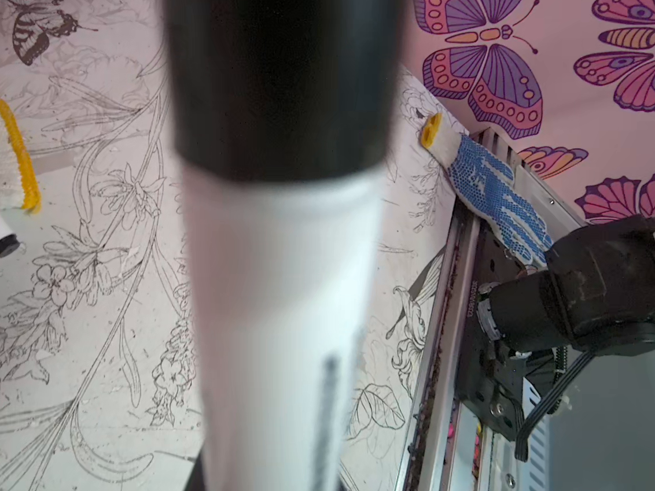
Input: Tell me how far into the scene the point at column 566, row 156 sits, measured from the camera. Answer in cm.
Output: about 62.7 cm
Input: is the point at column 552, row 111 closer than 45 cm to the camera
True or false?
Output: false
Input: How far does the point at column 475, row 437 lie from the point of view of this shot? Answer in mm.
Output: about 370 mm
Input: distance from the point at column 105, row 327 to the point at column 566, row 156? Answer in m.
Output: about 0.650 m
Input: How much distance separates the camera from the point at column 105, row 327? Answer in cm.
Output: about 21.4 cm
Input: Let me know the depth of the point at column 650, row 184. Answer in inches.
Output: about 24.5 in
